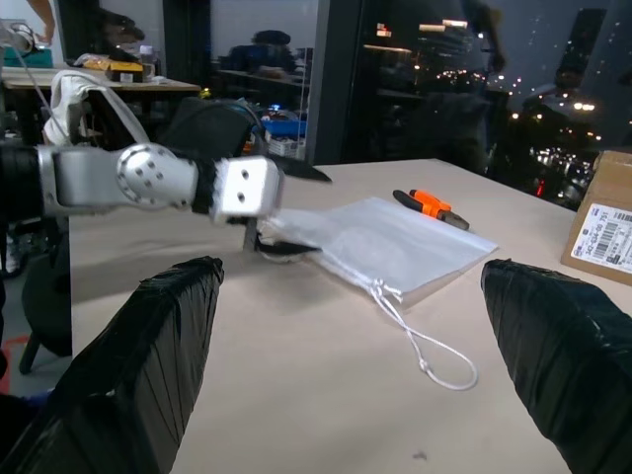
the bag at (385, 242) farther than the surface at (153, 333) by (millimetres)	418
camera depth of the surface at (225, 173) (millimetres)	340
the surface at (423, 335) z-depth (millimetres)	332
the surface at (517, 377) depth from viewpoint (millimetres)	84
